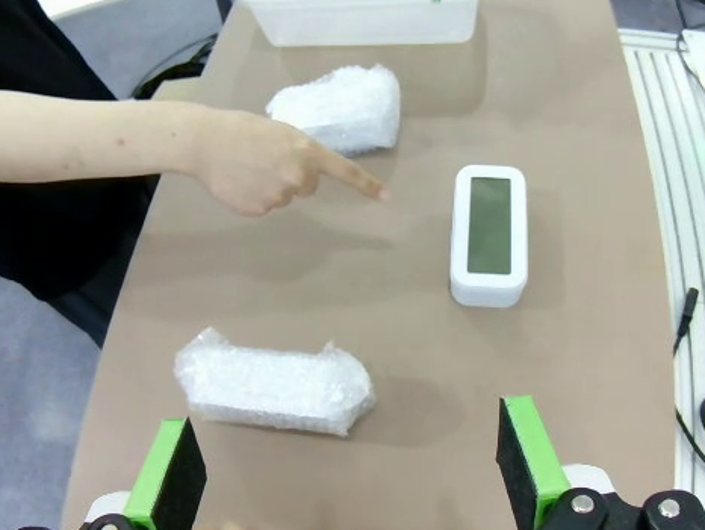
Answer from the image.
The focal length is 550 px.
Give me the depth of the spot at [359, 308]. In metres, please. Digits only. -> 0.545
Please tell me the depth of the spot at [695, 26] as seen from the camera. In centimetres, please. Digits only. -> 181.6
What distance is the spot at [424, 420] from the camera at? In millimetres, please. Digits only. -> 484
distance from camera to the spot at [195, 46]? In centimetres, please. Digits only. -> 220.6
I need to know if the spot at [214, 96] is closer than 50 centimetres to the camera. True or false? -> False
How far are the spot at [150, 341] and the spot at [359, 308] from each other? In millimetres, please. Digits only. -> 231
